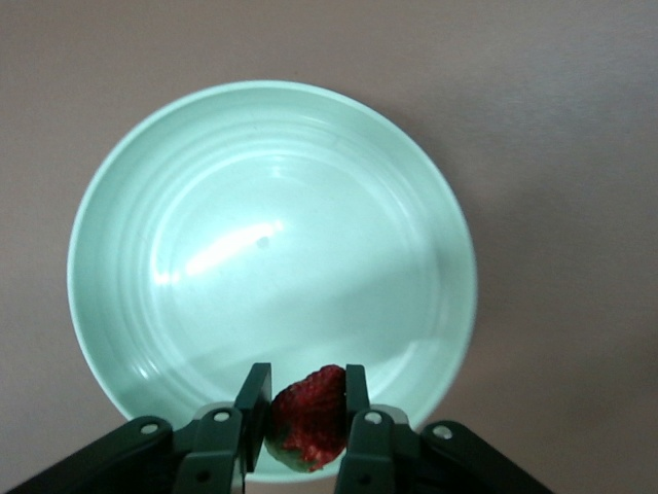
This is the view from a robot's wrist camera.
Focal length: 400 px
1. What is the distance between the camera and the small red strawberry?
The depth is 132 millimeters.
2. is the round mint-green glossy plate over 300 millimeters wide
no
